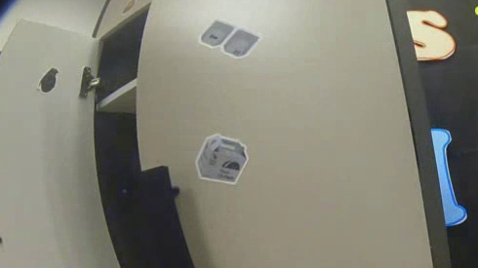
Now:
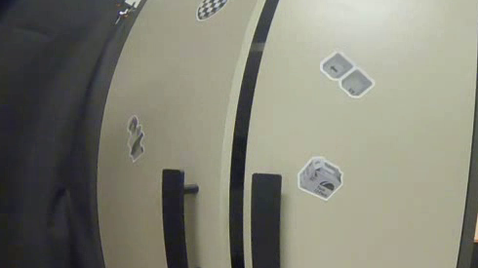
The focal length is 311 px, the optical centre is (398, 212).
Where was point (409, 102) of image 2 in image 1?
[305, 46]
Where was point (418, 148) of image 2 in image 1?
[331, 92]
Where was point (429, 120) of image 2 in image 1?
[336, 57]
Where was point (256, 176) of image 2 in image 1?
[146, 175]
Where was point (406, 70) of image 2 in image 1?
[294, 16]
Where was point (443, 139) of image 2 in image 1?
[361, 73]
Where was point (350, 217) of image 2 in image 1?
[271, 196]
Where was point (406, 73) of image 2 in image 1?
[295, 19]
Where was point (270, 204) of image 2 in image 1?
[173, 199]
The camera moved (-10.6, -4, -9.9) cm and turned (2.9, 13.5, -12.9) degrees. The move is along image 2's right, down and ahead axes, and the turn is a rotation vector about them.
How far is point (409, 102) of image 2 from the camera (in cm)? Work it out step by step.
Same point in image 1: (305, 46)
Lens distortion: too large to triangulate
Estimated depth ≈ 31.3 cm
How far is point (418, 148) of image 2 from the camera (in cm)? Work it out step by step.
Same point in image 1: (331, 92)
Lens distortion: too large to triangulate
Estimated depth ≈ 32.5 cm
